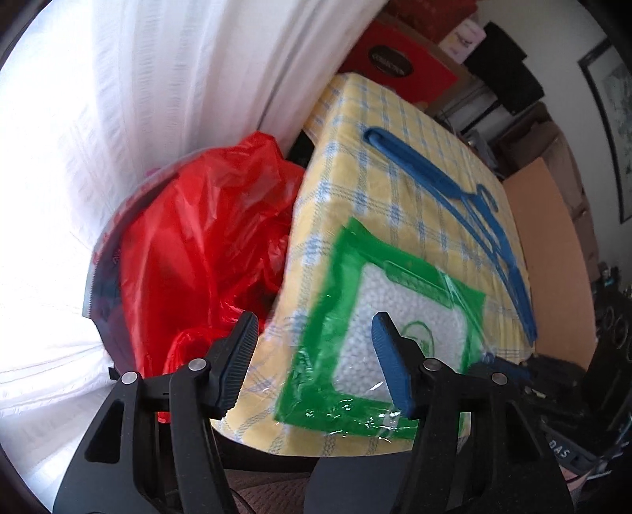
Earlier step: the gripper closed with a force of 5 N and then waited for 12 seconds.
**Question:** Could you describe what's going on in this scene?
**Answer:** A gripper with two dark fingers is over a table with a checked cloth, where a green and clear packet of small white pieces lies near some blue hangers. A red plastic bag sits in a container beside the table, next to a white curtain. Cardboard and other household items are in the background.

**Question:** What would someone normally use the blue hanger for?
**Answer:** It is normally used for hanging up clothes.

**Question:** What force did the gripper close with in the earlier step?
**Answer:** The gripper closed with a force of 5 N.

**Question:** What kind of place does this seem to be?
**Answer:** It looks like a room in a home, with a curtain and a framed picture on the wall.

**Question:** I need to know which is nearer the camera, the red plastic bag @ (x=205, y=245) or the spot at (x=463, y=273). Reply in plain English.
**Answer:** Between the red plastic bag @ (x=205, y=245) and the spot at (x=463, y=273), the one closer to the camera is the spot at (x=463, y=273).

